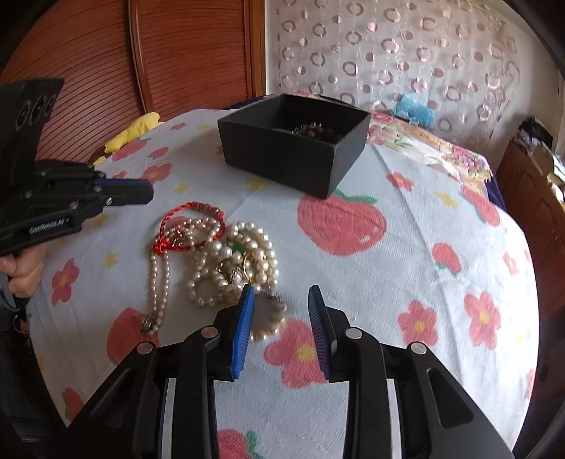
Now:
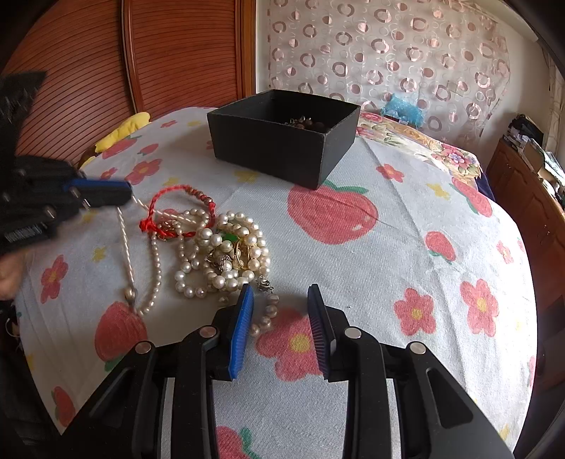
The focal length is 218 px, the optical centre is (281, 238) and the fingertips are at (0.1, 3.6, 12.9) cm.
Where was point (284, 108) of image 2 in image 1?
[294, 114]
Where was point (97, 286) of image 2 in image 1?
[109, 292]
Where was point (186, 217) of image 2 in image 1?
[197, 226]
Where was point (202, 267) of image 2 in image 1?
[211, 274]
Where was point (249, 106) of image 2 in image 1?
[259, 111]
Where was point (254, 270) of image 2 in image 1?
[262, 283]
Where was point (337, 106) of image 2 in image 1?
[348, 113]
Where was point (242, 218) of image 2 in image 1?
[252, 228]
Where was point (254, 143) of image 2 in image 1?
[265, 151]
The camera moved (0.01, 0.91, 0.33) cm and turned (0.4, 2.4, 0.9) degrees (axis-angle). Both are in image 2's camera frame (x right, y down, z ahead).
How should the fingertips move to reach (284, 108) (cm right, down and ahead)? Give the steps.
In image 1: (294, 114)
Lens distortion: too large to triangulate
Estimated depth ≈ 26.1 cm
Right of the camera ≈ 0.4 cm
Down from the camera ≈ -17.8 cm
Offset = (right, down, depth) - fingertips = (0.4, -17.8, 26.1) - (0.1, 3.6, 12.9) = (0.3, -21.4, 13.2) cm
Between the fingers? no
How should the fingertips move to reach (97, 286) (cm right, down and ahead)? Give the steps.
In image 1: (109, 292)
Lens distortion: too large to triangulate
Estimated depth ≈ 12.3 cm
Right of the camera ≈ -14.6 cm
Down from the camera ≈ 3.9 cm
Offset = (right, down, depth) - fingertips = (-14.6, 3.9, 12.3) - (0.1, 3.6, 12.9) = (-14.7, 0.3, -0.6) cm
Between the fingers? no
